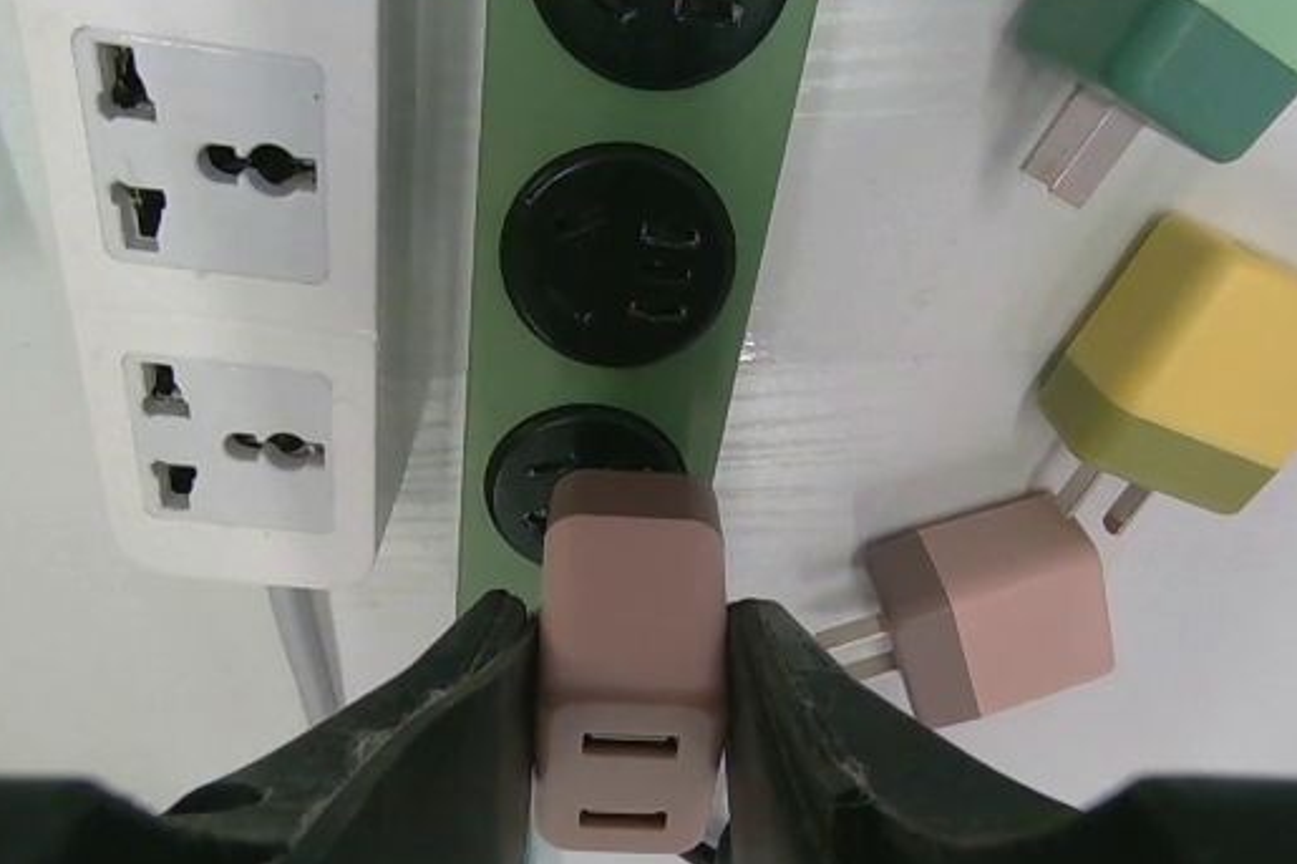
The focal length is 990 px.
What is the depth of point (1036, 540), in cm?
20.6
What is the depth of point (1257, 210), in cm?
18.3
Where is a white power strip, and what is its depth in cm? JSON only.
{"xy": [205, 23], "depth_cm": 13.2}
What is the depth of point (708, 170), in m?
0.15
